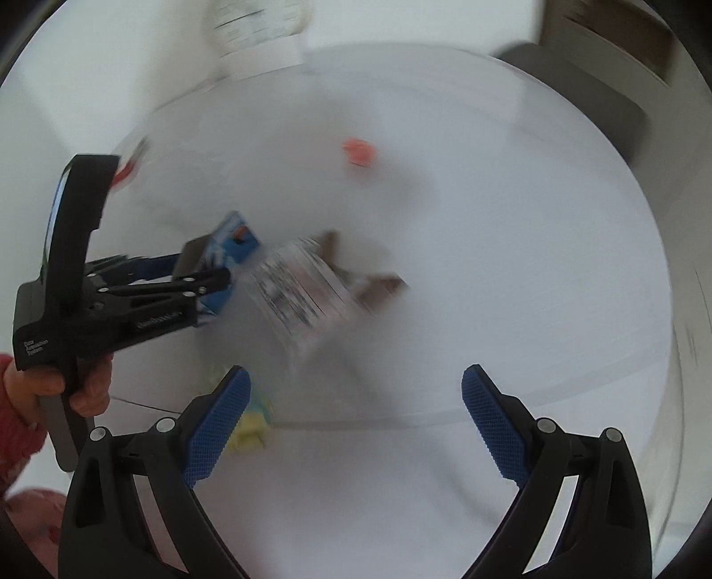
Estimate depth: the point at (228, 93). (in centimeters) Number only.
44.9
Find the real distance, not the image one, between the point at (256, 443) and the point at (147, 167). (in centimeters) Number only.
51.8
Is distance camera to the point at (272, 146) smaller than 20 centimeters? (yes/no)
No
